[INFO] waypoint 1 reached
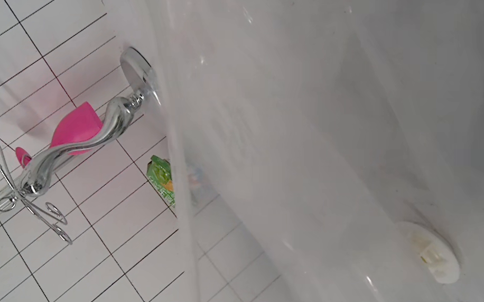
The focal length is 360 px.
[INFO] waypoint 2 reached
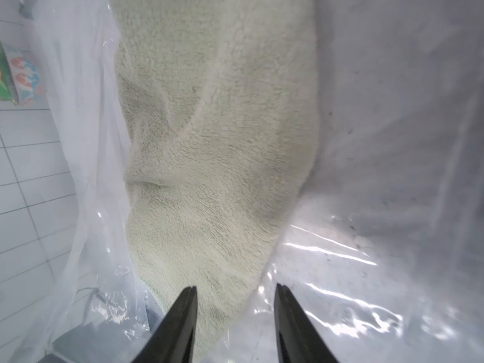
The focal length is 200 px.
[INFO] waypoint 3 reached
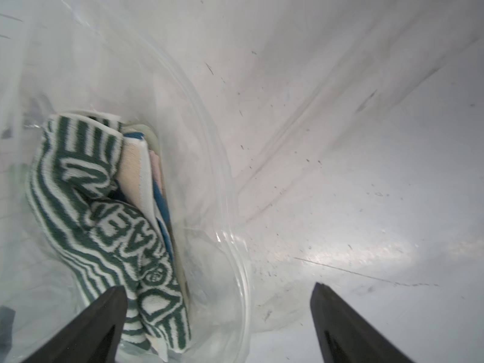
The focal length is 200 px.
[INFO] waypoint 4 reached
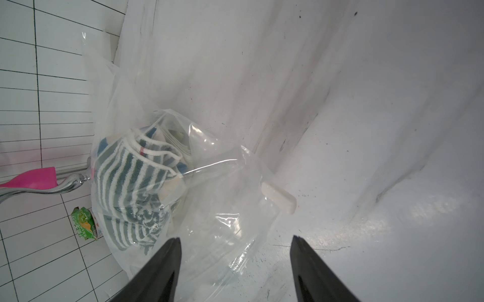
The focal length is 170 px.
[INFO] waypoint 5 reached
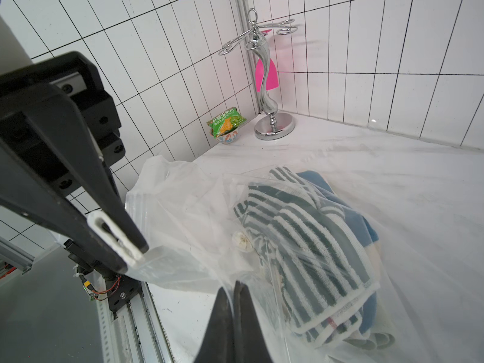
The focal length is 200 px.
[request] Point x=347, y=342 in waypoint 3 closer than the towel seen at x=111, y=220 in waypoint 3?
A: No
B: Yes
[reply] B
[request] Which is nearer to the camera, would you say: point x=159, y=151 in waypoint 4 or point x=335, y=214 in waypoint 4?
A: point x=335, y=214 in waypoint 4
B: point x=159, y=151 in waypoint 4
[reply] A
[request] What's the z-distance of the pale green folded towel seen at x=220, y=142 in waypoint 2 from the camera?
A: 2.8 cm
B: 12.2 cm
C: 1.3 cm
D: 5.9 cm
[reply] B
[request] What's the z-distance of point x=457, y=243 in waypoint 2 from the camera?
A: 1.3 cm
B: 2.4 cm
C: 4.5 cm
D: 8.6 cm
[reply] D
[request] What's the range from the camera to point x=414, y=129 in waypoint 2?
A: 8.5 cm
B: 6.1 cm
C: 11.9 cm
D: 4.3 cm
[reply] A
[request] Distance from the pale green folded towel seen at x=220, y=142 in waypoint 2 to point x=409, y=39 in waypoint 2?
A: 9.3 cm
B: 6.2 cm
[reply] A
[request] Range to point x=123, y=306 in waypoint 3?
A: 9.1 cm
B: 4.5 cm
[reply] A
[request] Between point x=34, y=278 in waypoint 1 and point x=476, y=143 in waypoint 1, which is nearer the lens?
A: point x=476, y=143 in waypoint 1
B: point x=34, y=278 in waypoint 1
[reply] A
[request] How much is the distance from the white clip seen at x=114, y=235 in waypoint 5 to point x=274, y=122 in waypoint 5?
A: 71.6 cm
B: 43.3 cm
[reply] A
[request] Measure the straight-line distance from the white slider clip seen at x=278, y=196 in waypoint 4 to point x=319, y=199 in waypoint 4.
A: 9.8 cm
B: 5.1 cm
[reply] B
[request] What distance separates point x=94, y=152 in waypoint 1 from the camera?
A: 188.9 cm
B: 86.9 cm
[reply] B
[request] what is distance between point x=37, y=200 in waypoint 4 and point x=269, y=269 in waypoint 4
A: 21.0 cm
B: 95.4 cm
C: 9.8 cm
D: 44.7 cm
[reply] B
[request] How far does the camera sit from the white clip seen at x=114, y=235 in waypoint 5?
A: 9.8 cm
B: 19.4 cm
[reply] A
